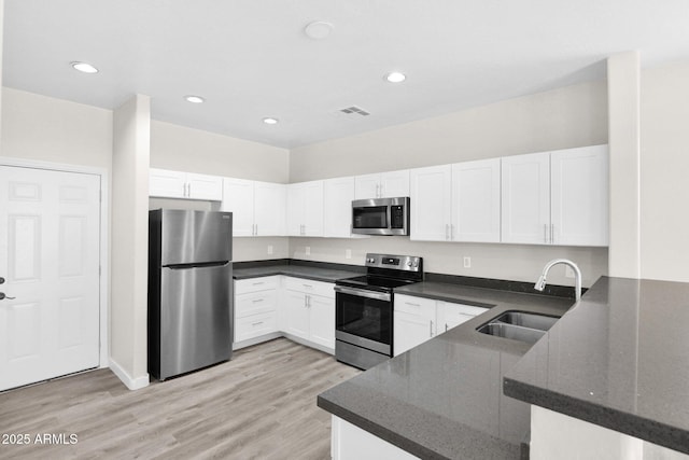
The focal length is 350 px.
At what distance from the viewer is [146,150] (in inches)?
127

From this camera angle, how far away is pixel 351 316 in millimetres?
3641

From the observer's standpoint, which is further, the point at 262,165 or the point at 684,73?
the point at 262,165

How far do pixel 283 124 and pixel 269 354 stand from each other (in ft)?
8.67

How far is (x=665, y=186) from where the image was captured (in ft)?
8.07

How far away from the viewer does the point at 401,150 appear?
3982mm

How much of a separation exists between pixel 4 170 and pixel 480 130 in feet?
14.2

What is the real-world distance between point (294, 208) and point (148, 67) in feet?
8.09

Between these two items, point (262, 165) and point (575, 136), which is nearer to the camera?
point (575, 136)

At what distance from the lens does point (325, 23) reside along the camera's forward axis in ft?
6.57

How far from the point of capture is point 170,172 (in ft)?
12.1

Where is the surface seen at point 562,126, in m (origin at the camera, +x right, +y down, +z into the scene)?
(1.82, -0.87, 2.91)

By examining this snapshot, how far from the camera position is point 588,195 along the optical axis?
2512 millimetres

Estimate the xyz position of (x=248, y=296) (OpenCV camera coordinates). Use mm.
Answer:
(-1141, 791, 4121)

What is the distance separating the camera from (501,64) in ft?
8.16

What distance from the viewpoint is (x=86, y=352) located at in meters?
3.48

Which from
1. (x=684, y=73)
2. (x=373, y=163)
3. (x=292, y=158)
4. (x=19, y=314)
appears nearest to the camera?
(x=684, y=73)

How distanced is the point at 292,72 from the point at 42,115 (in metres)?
2.41

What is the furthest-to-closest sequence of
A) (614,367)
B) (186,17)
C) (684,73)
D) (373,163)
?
(373,163)
(684,73)
(186,17)
(614,367)

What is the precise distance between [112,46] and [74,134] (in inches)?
60.4

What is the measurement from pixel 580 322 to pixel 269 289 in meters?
3.71

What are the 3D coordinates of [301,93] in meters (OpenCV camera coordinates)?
(-0.38, -1.21, 3.08)

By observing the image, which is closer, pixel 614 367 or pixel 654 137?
pixel 614 367
